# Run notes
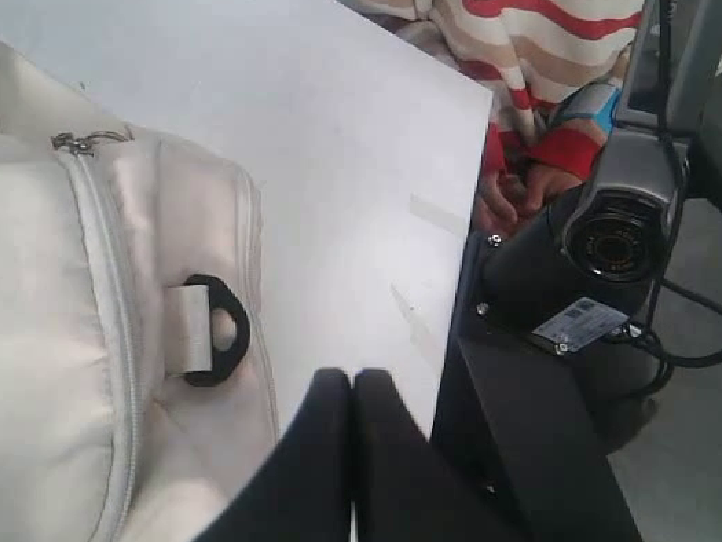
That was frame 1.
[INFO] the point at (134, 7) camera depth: 20.8 inches
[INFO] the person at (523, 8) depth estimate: 26.3 inches
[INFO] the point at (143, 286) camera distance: 9.3 inches
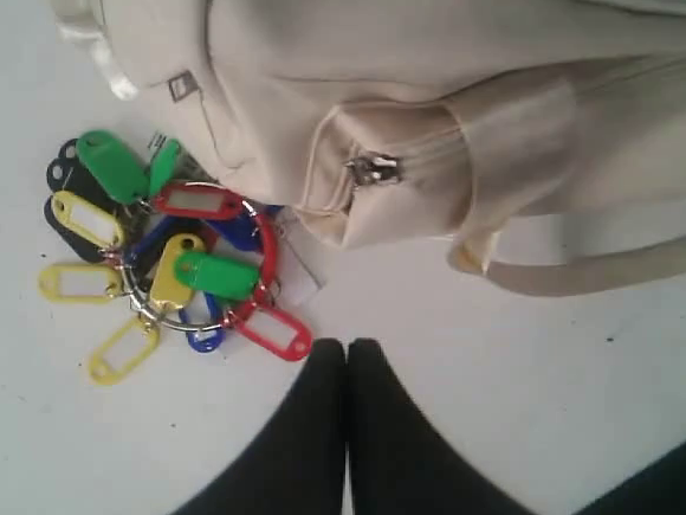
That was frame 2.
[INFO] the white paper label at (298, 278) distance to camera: 13.6 inches
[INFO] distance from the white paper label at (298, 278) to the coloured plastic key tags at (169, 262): 2.9 inches
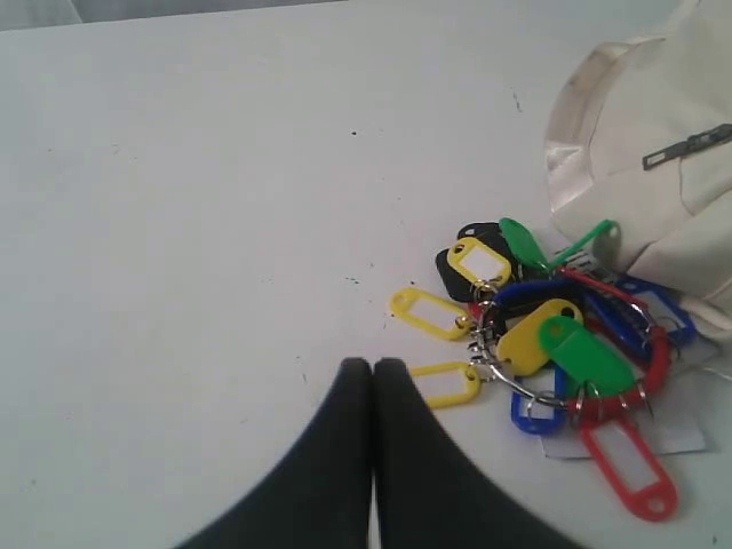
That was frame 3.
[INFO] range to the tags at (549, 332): 10.4 inches
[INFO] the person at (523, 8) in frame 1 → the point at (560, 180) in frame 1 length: 6.9 inches
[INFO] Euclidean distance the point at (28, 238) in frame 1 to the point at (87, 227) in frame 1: 0.7 inches
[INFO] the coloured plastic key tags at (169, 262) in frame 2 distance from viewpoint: 12.9 inches
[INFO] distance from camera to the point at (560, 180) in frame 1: 27.6 inches
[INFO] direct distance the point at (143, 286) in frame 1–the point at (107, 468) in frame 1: 2.4 inches
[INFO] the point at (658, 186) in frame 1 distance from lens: 15.2 inches
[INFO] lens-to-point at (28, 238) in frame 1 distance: 8.7 inches
